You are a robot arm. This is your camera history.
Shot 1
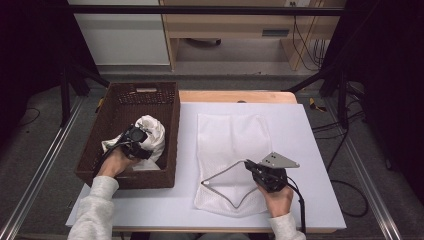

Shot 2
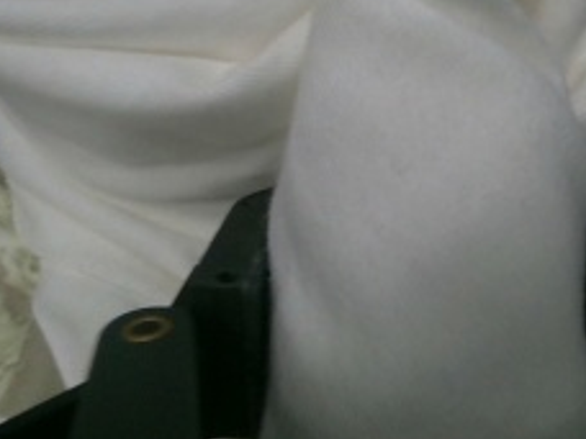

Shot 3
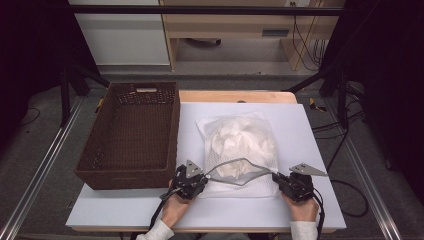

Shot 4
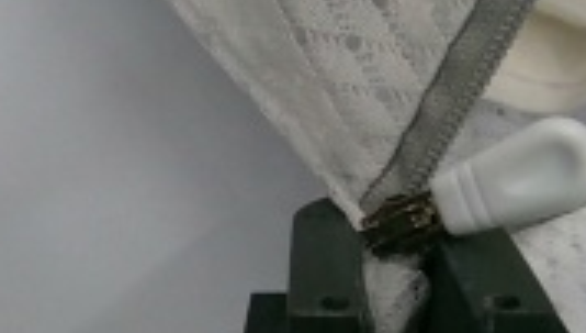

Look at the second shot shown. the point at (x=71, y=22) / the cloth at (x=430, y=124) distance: 7.2 centimeters.
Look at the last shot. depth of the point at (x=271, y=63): 11.0 centimeters.
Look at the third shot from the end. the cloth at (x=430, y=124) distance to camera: 7.4 centimeters.
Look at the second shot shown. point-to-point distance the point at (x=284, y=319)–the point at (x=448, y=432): 2.6 centimeters.
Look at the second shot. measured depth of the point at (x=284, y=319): 7.9 centimeters.
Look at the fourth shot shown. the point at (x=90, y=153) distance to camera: 13.5 centimeters.
